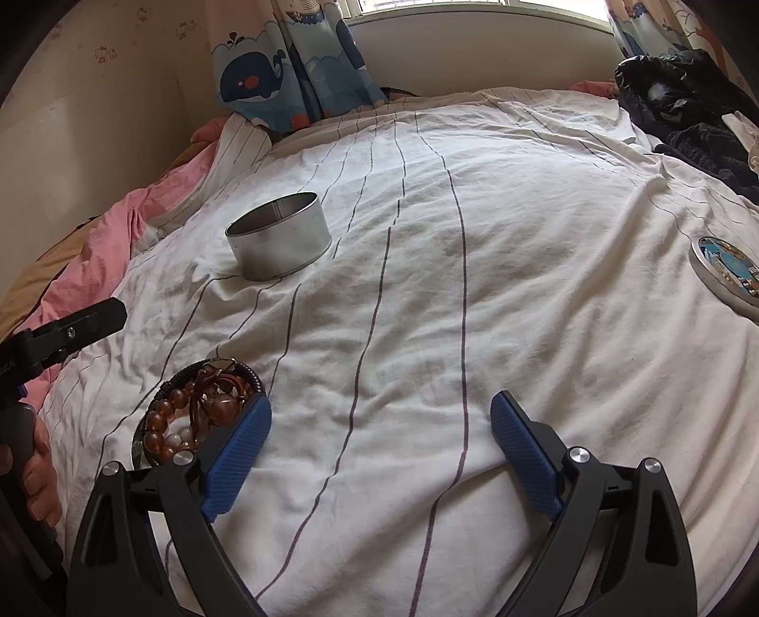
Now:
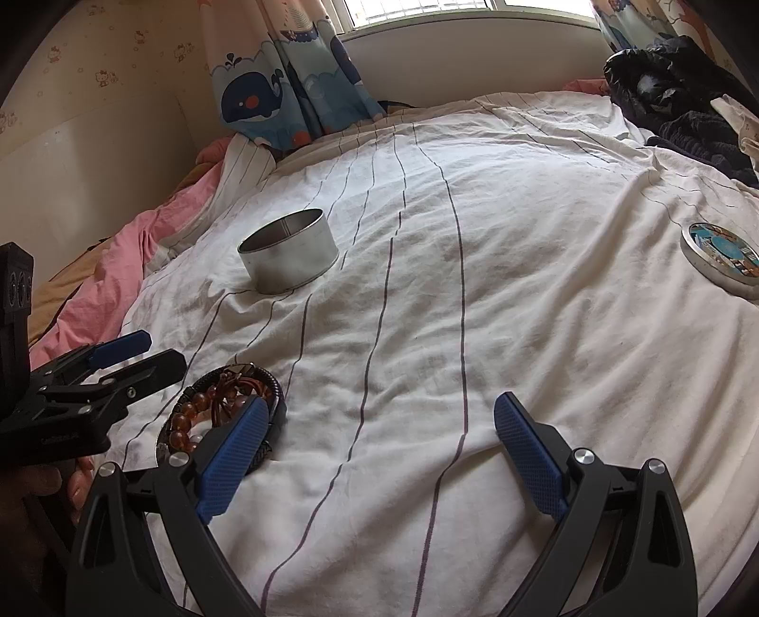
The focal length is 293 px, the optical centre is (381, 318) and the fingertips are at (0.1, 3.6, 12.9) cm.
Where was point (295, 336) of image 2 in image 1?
[281, 329]
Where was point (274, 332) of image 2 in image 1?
[259, 324]
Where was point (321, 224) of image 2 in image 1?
[315, 208]
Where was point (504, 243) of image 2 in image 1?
[510, 240]
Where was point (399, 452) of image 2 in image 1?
[392, 470]
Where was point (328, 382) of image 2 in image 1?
[314, 383]
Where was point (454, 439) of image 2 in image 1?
[453, 457]
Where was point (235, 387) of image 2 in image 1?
[214, 384]
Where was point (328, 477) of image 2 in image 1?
[313, 491]
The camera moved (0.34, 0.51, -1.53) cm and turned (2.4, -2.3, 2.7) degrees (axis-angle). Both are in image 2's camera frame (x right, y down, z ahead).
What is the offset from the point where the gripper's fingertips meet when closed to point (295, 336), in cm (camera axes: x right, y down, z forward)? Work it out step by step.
In image 1: (281, 329)
Lens distortion: small
With the camera's turn undone = (281, 329) rotated by (-2.4, 2.3, -2.7) degrees = (295, 345)
Disparity in y = 345 - 336 = 9 px, too small to triangulate
Estimated depth ~ 19.6 cm
Right of the camera ~ -6.0 cm
Down from the camera ~ 1.2 cm
From the fingertips = (right, down, depth) - fingertips = (-6.0, 1.2, 19.6) - (0.1, 3.6, 12.9) = (-6.1, -2.4, 6.7) cm
Is that point where the fingertips would close? no
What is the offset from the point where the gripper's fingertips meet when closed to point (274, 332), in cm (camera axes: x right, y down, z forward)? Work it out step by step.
In image 1: (259, 324)
Lens distortion: small
With the camera's turn undone = (259, 324) rotated by (-2.4, 2.3, -2.7) degrees = (273, 341)
Disparity in y = 341 - 332 = 9 px, too small to triangulate
Estimated depth ~ 19.6 cm
Right of the camera ~ -7.5 cm
Down from the camera ~ 1.0 cm
From the fingertips = (right, down, depth) - fingertips = (-7.5, 1.0, 19.6) - (0.1, 3.6, 12.9) = (-7.6, -2.6, 6.7) cm
Is that point where the fingertips would close? no
